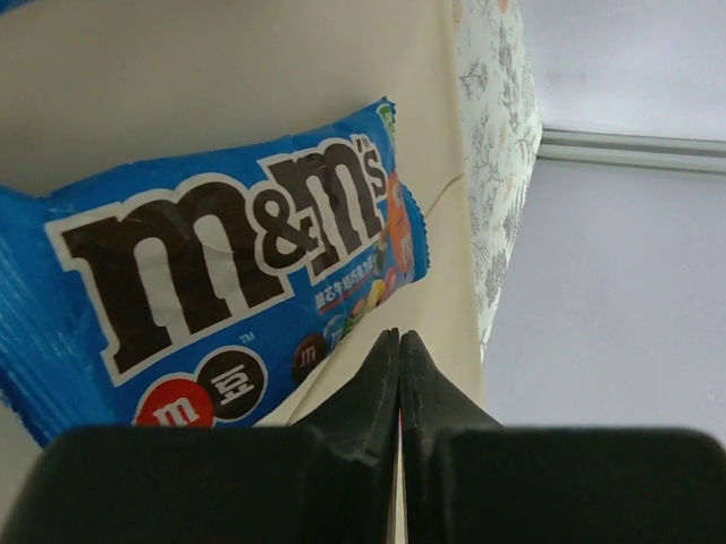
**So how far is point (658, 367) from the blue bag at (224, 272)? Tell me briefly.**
Around 49.5 cm, point to point.

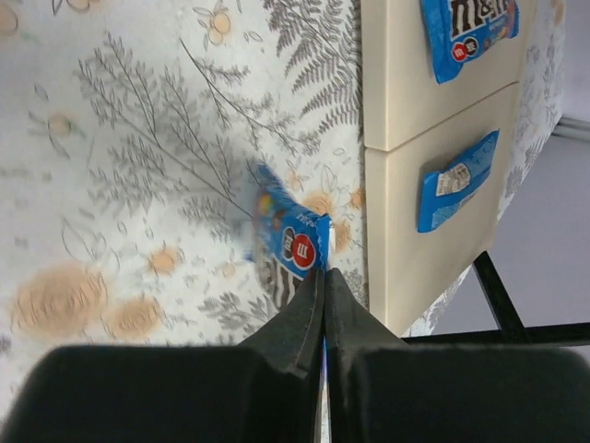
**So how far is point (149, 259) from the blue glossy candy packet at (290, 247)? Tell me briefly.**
Around 10.5 cm, point to point.

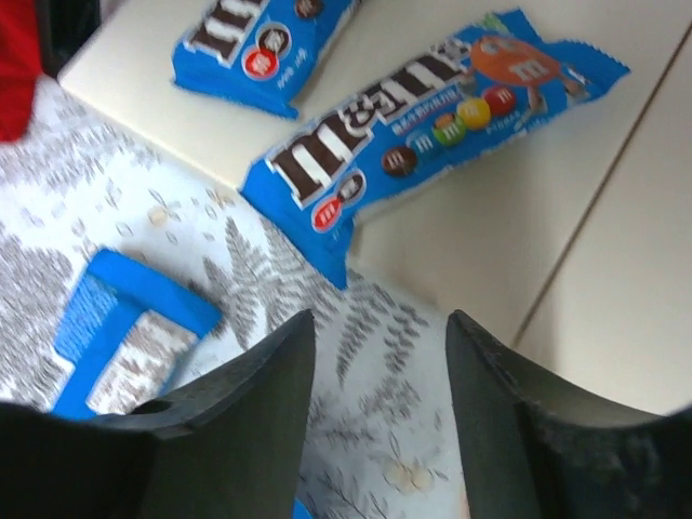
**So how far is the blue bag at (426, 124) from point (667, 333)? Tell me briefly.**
Around 10.7 cm, point to point.

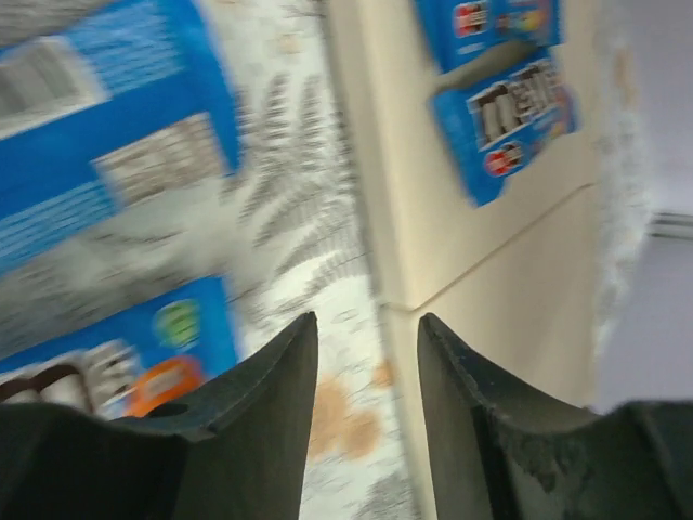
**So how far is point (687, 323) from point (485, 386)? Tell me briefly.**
Around 64.6 cm, point to point.

